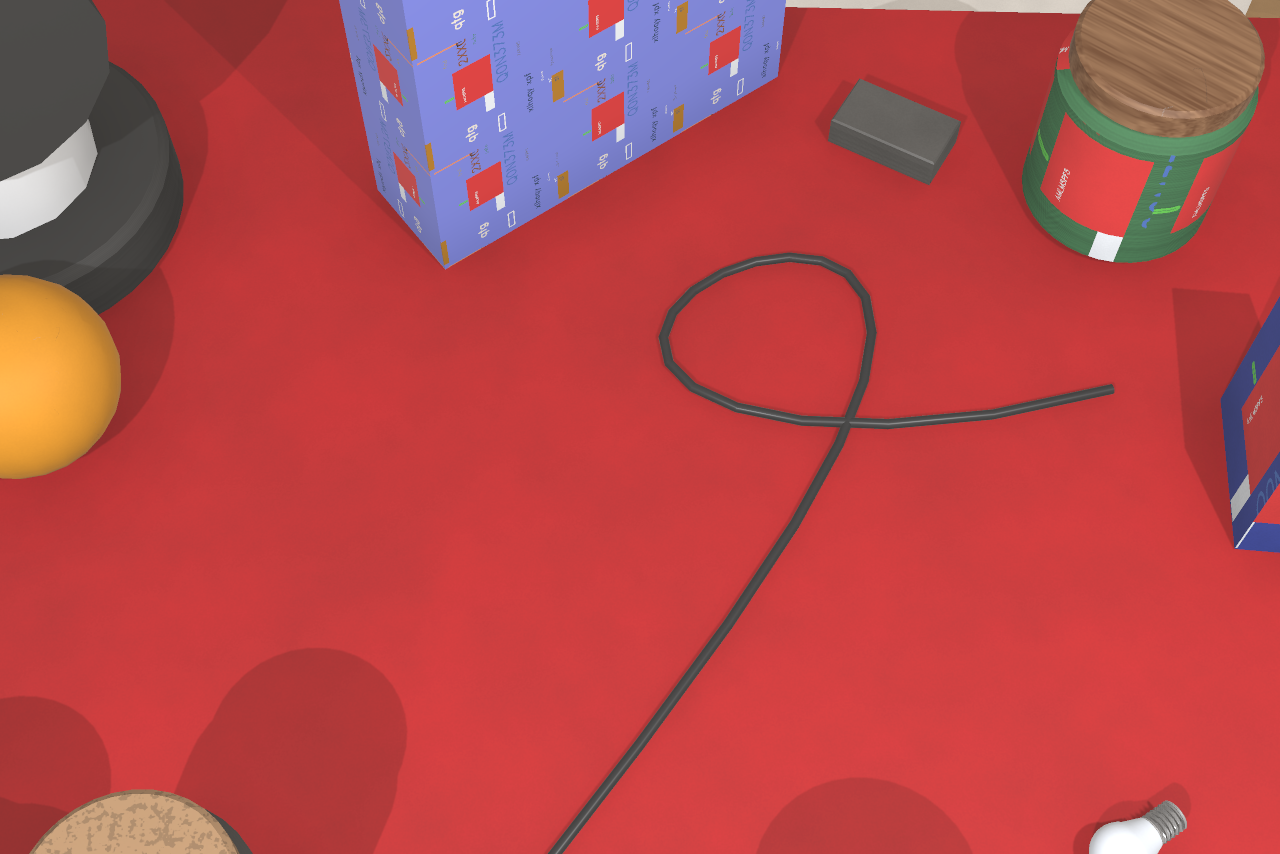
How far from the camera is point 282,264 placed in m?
0.727

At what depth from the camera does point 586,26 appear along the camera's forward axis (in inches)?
26.14

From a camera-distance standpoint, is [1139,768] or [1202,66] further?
[1202,66]

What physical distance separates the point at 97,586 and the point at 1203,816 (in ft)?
1.373

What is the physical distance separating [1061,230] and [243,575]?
0.367 m

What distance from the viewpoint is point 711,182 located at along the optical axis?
75.1cm

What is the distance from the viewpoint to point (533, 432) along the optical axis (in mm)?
686

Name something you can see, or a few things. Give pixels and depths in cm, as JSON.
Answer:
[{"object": "bulb", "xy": [1140, 832], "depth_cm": 58.4}]

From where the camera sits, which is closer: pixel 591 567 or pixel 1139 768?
pixel 1139 768

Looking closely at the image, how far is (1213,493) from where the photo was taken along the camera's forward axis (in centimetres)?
67.3

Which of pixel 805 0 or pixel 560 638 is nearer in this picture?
pixel 560 638

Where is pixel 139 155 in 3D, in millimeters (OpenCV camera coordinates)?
(-210, -114, 712)

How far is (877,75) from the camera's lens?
2.569ft

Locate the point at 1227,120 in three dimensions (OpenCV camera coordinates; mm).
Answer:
(227, -119, 657)

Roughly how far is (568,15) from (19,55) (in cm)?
20.0

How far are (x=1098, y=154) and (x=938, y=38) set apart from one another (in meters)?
0.147

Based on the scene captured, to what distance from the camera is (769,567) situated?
2.137 ft

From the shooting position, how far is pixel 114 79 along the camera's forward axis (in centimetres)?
73.3
